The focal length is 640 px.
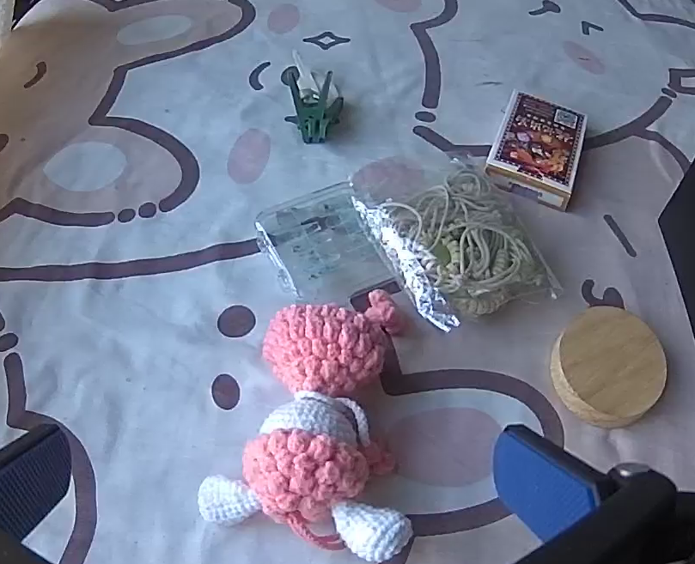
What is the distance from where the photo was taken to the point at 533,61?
1.541 ft

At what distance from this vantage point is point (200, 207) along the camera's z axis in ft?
1.229

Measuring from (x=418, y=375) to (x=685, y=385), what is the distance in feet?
0.502

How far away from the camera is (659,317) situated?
0.343 meters

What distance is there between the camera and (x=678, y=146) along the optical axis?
1.371ft

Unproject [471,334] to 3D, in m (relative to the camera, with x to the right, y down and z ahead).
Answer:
(0.066, 0.027, 0.335)

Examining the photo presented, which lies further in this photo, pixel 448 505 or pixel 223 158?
pixel 223 158

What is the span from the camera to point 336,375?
29.0cm

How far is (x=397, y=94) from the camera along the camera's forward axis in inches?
17.29

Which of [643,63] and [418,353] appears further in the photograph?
[643,63]

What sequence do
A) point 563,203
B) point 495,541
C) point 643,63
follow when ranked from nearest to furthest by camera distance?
point 495,541
point 563,203
point 643,63

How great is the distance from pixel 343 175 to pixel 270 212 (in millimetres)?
53

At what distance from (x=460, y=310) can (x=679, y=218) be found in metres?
0.155

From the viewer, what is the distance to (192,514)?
278 mm

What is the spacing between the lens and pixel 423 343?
33.0cm

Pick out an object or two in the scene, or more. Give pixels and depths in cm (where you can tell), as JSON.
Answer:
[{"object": "round wooden lid", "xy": [611, 365]}, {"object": "card box", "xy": [537, 148], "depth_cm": 39.8}, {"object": "green clip", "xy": [313, 109]}, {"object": "clear plastic case", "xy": [313, 239]}]

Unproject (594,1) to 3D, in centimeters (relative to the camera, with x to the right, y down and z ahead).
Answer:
(22.9, -25.5, 51.6)

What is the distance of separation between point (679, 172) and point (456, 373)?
232mm
